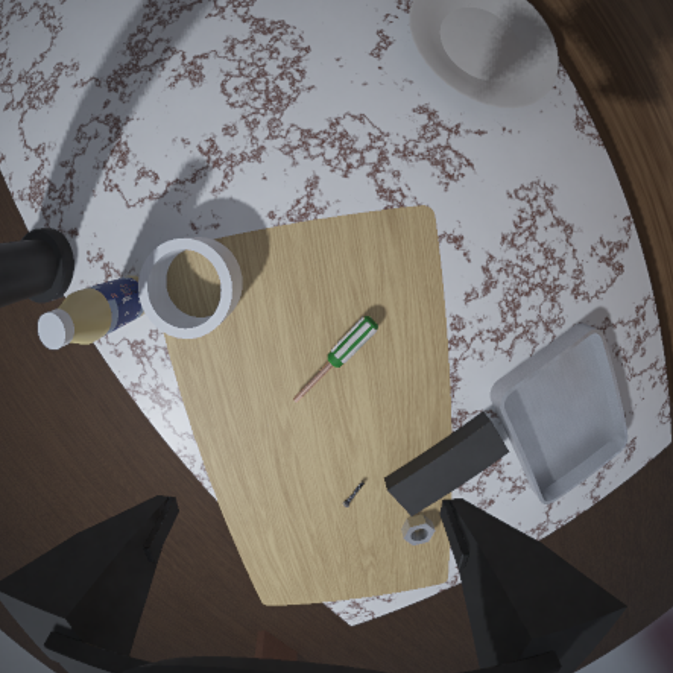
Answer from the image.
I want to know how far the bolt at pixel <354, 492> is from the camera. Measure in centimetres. 45.4 cm
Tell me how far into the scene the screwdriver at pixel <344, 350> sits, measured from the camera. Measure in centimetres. 38.9 cm
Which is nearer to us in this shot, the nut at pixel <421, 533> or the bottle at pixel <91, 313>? The bottle
